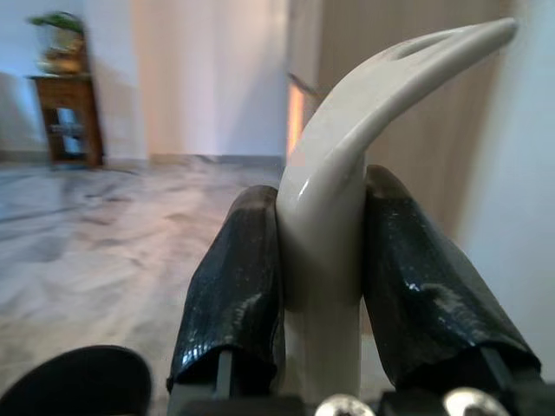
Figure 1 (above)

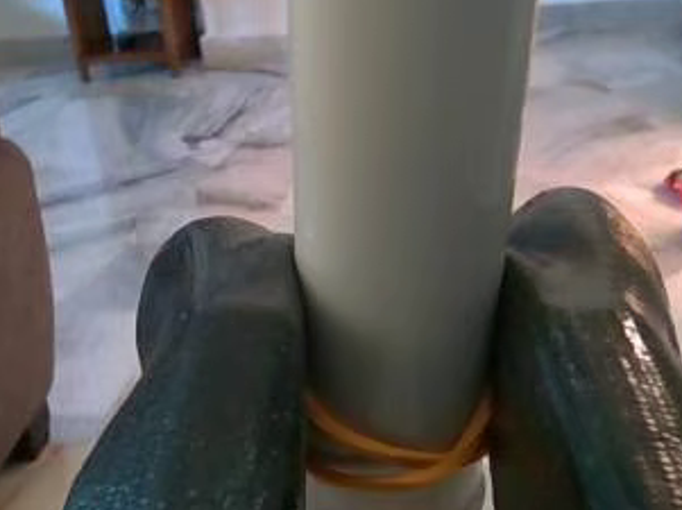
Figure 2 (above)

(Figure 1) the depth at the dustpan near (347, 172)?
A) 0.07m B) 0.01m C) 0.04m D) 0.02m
A)
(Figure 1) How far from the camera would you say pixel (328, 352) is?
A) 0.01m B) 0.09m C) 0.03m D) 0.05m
B)
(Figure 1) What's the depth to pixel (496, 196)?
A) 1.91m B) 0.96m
B)
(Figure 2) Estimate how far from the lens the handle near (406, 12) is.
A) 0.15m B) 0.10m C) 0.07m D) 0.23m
C)
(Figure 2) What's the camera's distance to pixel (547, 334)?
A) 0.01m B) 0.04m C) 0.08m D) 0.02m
C)
